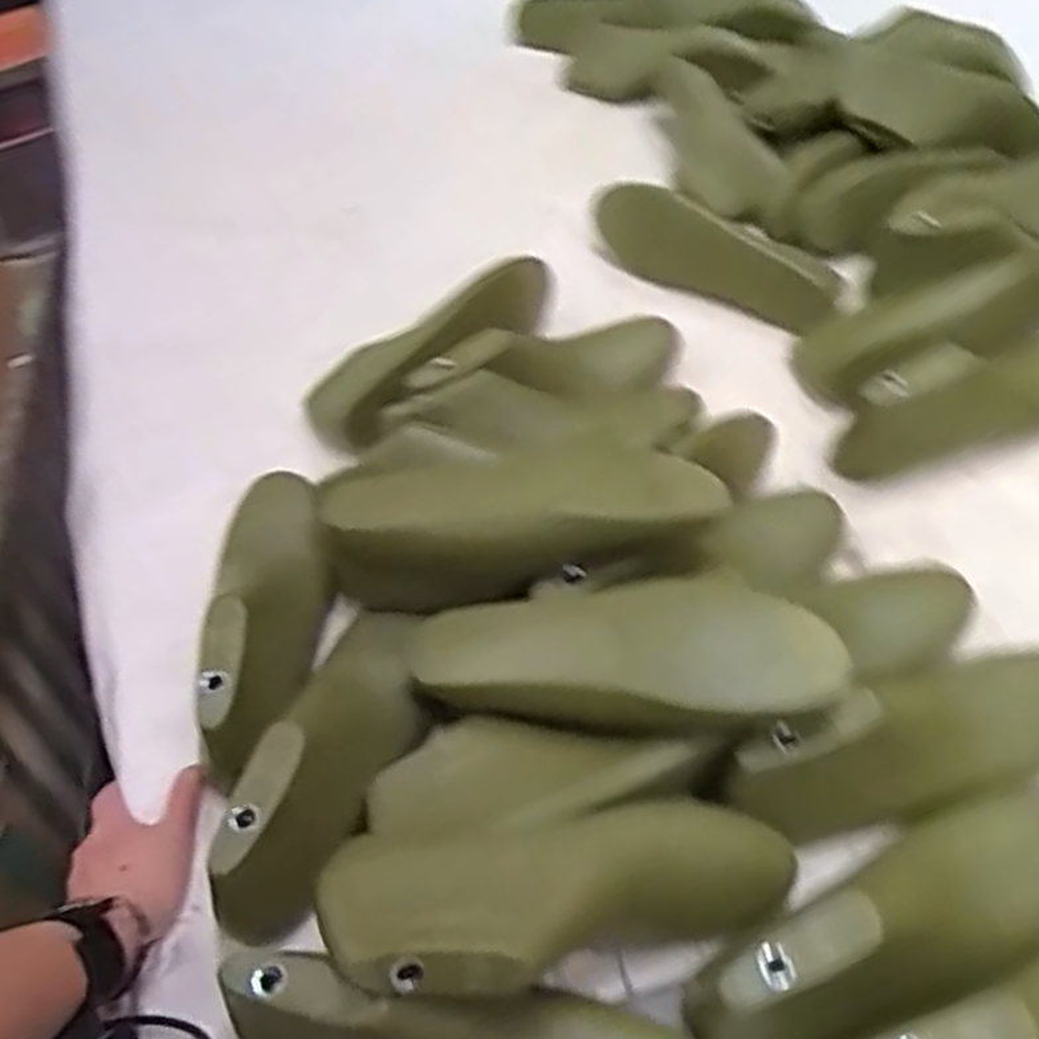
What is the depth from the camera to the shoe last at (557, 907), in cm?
51.2
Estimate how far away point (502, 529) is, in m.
0.618
